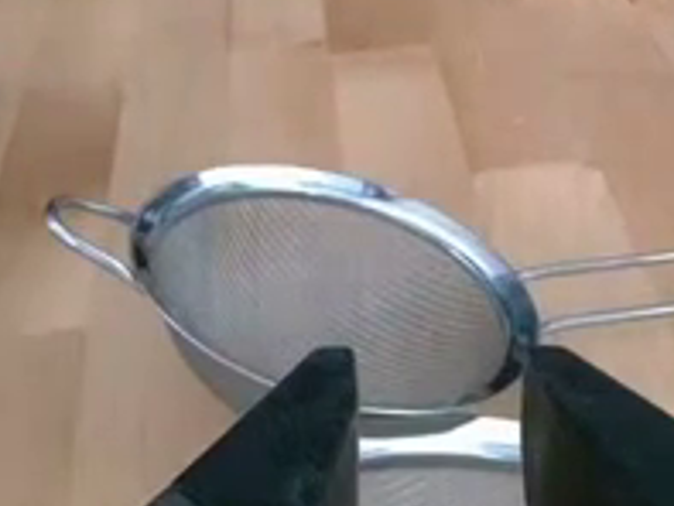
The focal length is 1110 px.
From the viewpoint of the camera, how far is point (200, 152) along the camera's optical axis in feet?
1.494

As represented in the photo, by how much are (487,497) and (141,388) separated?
0.384 feet

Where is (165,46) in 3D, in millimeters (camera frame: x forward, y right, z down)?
(522, -81, -99)

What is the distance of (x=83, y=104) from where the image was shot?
0.492 metres

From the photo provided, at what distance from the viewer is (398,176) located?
42.9 cm

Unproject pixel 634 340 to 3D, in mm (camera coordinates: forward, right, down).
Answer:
(352, 94, 27)

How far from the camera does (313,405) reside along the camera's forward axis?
3.62 inches

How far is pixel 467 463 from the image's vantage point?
1.041ft

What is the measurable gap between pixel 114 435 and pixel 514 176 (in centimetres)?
17.9

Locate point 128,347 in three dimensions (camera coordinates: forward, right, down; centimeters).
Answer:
(37.4, -7.0, 3.1)

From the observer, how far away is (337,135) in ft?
1.489

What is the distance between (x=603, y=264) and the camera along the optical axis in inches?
14.90

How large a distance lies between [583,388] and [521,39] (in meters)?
0.418

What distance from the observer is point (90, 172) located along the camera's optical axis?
45.3 cm

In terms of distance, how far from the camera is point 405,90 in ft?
1.552
